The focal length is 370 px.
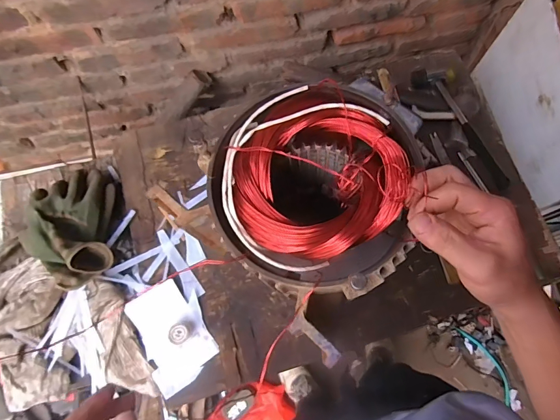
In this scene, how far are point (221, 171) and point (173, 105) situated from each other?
1.990 ft

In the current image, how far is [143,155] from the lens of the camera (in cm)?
68.9

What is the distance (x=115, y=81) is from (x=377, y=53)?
643 mm

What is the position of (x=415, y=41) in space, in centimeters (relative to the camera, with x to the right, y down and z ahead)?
(36.4, -45.0, 96.4)

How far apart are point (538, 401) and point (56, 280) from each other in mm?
634

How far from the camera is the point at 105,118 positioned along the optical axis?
3.308 ft

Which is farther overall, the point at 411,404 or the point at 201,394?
the point at 201,394

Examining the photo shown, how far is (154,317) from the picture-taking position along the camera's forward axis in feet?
2.028

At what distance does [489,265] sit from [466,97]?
0.479 m

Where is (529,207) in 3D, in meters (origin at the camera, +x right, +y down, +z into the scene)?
(0.426, -0.005, 0.598)

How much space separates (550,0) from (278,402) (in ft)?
4.283

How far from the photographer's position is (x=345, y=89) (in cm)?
40.9

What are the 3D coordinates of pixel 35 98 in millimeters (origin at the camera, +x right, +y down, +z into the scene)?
(-553, -254, 898)

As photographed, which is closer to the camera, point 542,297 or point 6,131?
point 542,297

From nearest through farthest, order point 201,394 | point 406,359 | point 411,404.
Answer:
point 411,404, point 201,394, point 406,359

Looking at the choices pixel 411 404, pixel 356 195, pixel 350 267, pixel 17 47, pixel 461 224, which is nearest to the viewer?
pixel 461 224

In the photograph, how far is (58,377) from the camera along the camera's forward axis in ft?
1.959

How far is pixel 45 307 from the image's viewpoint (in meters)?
0.588

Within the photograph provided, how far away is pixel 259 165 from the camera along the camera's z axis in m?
0.385

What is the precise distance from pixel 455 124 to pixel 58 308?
0.720 meters

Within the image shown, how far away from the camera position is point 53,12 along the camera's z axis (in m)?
0.688

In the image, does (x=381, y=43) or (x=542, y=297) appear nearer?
(x=542, y=297)

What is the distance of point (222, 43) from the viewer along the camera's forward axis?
0.827m
